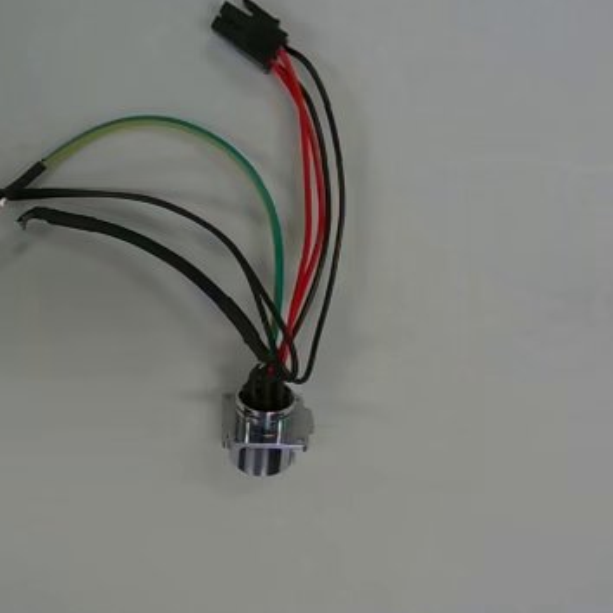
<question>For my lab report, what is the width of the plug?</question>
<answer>17 millimetres.</answer>
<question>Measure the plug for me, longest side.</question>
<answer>25 millimetres.</answer>
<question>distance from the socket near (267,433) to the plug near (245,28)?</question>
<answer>143 millimetres.</answer>
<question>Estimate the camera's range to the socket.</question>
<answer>249 millimetres.</answer>
